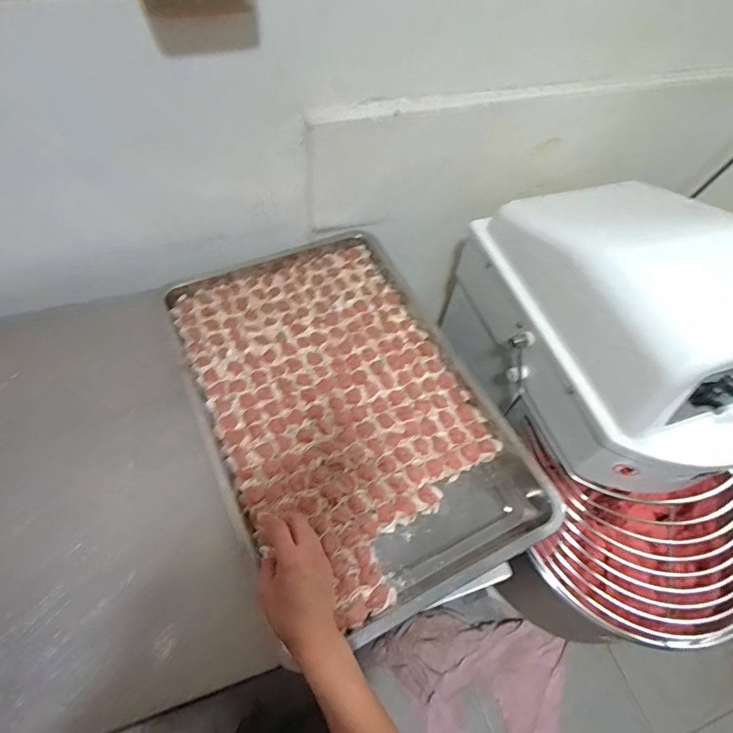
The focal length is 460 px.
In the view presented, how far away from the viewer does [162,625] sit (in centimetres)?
52.5

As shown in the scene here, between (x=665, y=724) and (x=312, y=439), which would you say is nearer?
(x=312, y=439)

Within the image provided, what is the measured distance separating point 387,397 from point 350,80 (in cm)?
47.2

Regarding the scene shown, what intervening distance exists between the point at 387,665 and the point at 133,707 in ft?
2.812

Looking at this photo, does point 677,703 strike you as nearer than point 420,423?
No

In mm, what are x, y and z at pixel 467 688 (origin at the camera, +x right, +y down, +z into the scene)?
(256, 818, 1162)

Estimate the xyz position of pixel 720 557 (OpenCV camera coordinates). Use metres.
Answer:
(0.577, 0.312, 0.747)

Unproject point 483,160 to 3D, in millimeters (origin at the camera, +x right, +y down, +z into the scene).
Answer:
(204, -359, 798)

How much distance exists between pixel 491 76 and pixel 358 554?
72.3 cm

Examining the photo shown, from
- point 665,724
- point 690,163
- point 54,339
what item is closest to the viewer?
point 54,339

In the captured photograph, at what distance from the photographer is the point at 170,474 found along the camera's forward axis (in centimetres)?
62.0

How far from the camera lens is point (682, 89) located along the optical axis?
2.777 feet

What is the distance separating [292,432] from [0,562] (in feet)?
1.236

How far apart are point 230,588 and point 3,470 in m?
0.353

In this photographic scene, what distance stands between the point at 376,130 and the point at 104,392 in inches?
21.96

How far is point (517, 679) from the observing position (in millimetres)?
1187

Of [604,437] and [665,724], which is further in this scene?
[665,724]

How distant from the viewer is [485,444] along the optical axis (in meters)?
0.643

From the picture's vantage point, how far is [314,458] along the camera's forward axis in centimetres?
62.2

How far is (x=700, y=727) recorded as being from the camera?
1.149m

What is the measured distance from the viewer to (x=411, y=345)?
0.731 meters

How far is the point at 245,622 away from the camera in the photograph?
544mm

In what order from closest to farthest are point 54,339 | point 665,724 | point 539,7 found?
point 539,7 < point 54,339 < point 665,724
